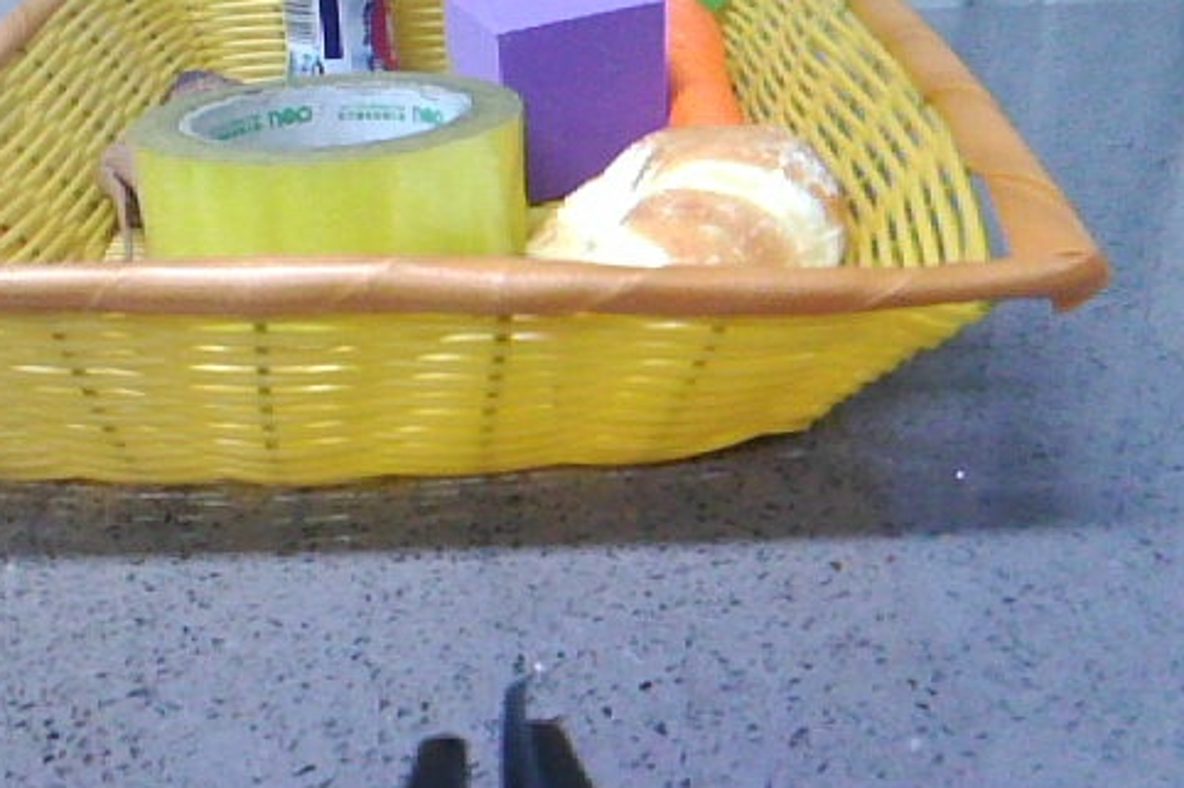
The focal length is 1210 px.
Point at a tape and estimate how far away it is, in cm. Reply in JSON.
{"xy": [335, 168], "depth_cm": 29.8}
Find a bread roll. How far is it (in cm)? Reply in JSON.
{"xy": [701, 202], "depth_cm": 28.7}
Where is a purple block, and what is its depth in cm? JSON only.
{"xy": [553, 60], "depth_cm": 39.5}
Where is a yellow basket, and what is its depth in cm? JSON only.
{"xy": [433, 386], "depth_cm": 25.3}
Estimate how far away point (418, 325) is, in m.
0.237
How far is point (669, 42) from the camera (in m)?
0.440
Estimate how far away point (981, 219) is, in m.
0.249
